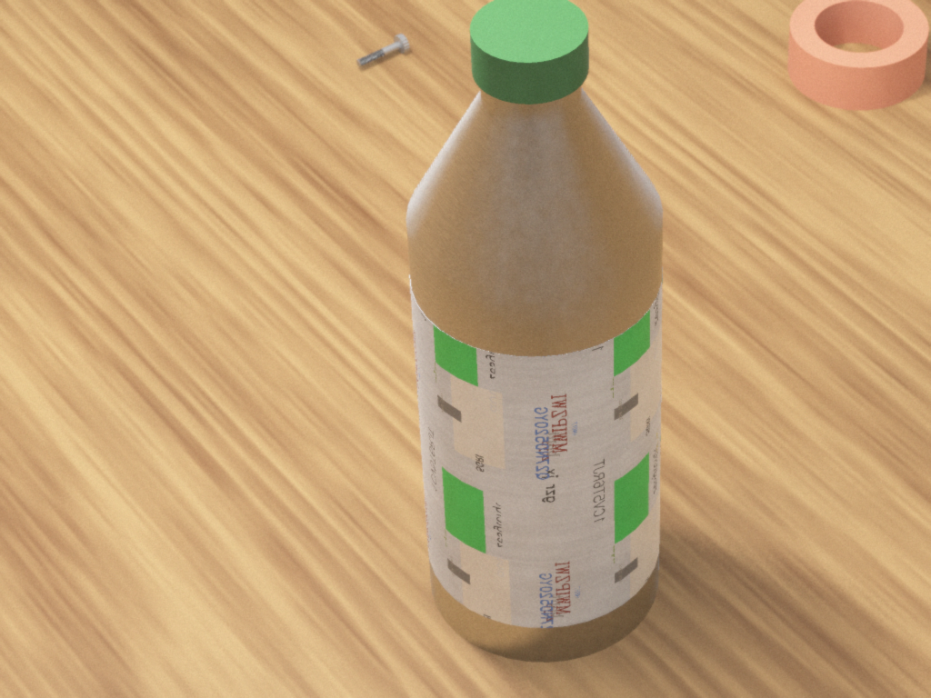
Give the depth of point (540, 164) relative to the camera. I need it in inches. Tell me briefly.
Answer: Seen from the camera, point (540, 164) lies at a depth of 28.4 in.
Tell me the distance from the viewpoint to the bolt at (397, 44). I need it in inches. Tell me briefly.
Answer: The z-distance from the camera to the bolt at (397, 44) is 41.1 in.
Is the bottle at (538, 352) farther from the camera than point (600, 65), or is it the other way around? Tell me briefly.
Answer: Of the bottle at (538, 352) and point (600, 65), the one farther from the camera is point (600, 65).
I want to know how far the bottle at (538, 352) is from point (839, 613). I need it in inches. Tell me briefly.
Answer: Measured in 3D, the distance from the bottle at (538, 352) to point (839, 613) is 5.9 in.
Where along the depth axis is point (915, 72), counting from the camera (inches)? Tell me briefly.
Answer: The estimated depth of point (915, 72) from the camera is 39.8 in.
What is the distance between the camera and point (839, 613) (inches)? Tell me briefly.
Answer: Along the camera's viewing axis, point (839, 613) is 32.8 in out.
